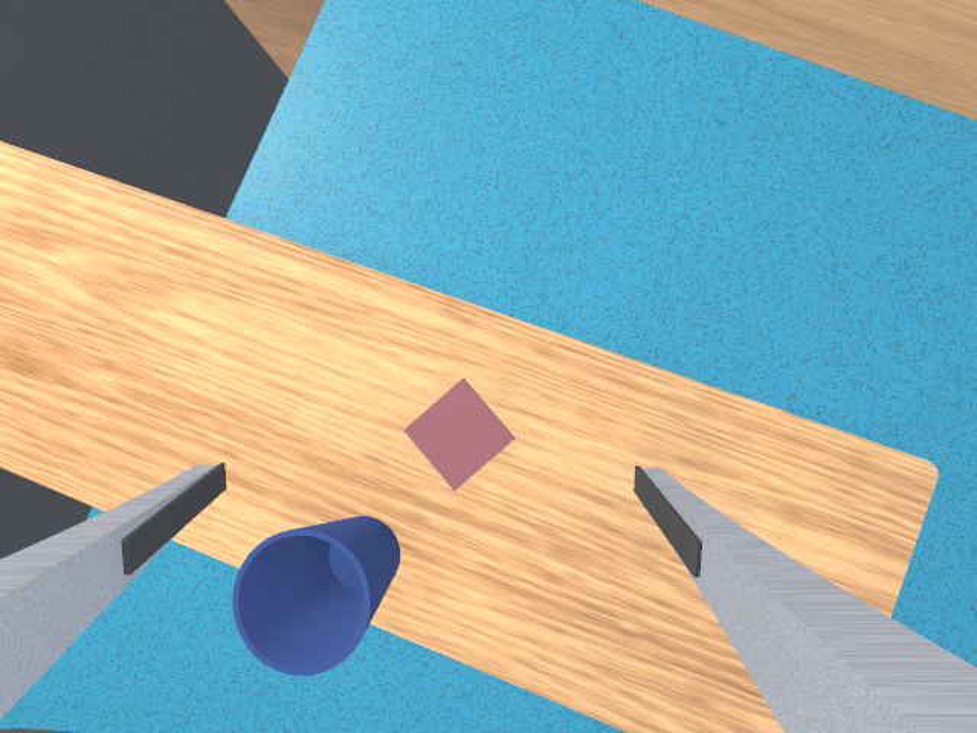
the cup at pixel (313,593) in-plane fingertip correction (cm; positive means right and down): (-8.8, 14.5)
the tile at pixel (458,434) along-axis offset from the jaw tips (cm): 24.4
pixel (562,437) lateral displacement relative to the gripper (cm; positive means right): 6.6
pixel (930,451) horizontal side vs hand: right
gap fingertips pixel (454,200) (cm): 30.5
